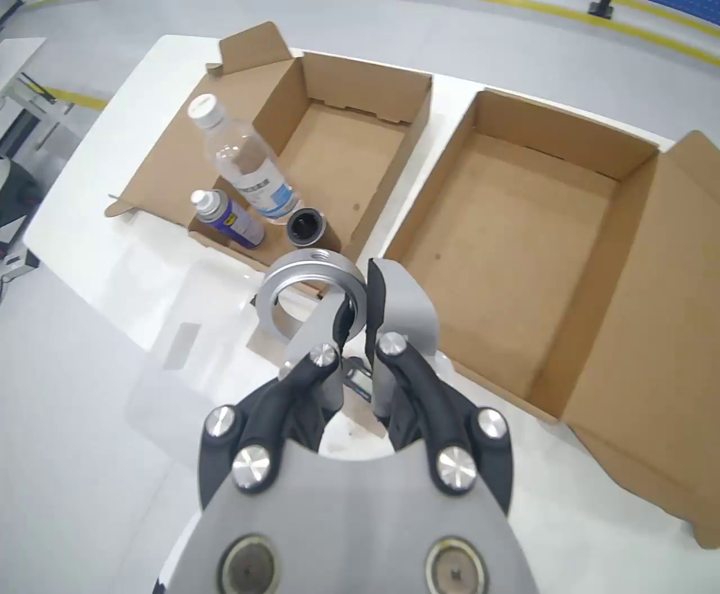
1. Before I do anything, I need to know how wide the spray can seen at column 216, row 209 is.
It measures about 0.039 metres.
2. Find the distance between the spray can seen at column 216, row 209 and the camera.
It's about 0.309 metres away.
3. how long the spray can seen at column 216, row 209 is?
0.108 metres or so.
